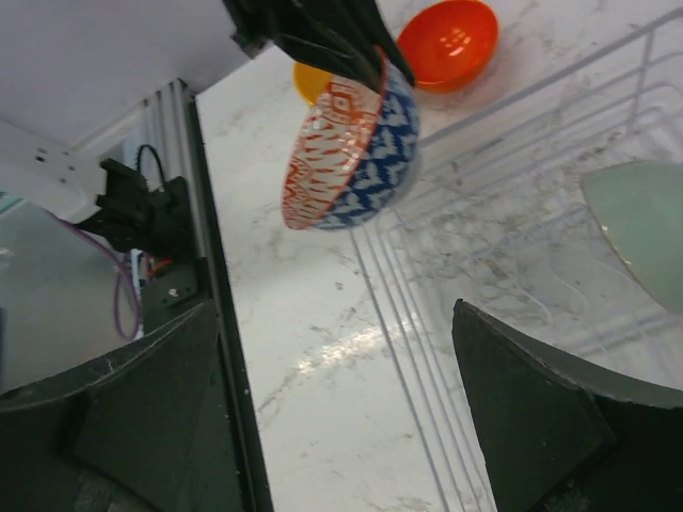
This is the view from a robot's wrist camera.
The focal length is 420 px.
The actual distance between the point at 646,252 and the point at 379,356 is close to 0.25 meters.
When the point at 620,320 and the point at 379,356 are compared by distance to the camera, the closer is the point at 620,320.
The point at 620,320 lies at a distance from the point at 28,396 of about 0.41 meters.
The point at 196,323 lies at a distance from the point at 531,361 of about 0.10 meters.
The range from the camera to the point at 28,396 is 0.07 meters.
